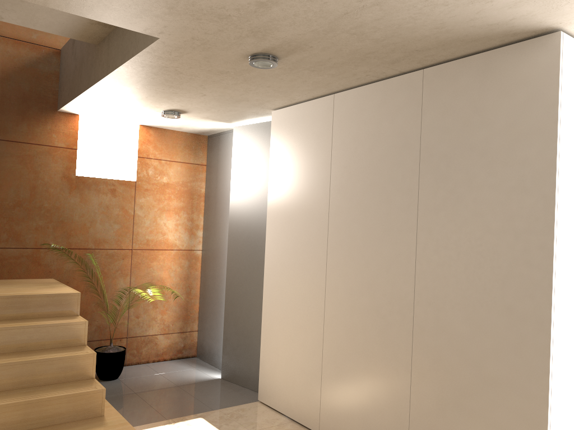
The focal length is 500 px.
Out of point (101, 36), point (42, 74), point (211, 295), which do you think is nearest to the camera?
point (101, 36)

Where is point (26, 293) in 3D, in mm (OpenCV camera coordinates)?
(-1978, 594, 3777)

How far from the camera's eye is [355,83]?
340 centimetres

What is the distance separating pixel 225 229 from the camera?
17.2 ft

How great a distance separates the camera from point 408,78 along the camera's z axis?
309 cm

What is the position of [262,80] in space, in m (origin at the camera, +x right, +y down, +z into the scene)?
(-0.17, -0.93, 3.44)

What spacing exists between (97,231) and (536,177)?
4042 mm

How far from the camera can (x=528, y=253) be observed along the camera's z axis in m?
2.43

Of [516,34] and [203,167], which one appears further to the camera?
[203,167]

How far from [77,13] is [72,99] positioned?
1998 mm

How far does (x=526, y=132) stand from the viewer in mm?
2466

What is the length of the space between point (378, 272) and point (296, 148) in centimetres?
130

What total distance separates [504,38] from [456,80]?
1.16ft

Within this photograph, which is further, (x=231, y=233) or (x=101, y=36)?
(x=231, y=233)

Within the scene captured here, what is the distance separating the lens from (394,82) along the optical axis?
317cm

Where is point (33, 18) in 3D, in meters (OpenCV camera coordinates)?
(-1.69, -1.31, 3.31)

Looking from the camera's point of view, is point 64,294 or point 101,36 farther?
point 64,294

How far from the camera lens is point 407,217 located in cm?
303

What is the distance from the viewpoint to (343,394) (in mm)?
3397

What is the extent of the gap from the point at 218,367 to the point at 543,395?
354cm

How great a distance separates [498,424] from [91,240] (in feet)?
13.0

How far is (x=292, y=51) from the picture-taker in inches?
112

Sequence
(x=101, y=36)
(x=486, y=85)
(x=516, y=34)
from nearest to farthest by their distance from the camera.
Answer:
1. (x=516, y=34)
2. (x=486, y=85)
3. (x=101, y=36)
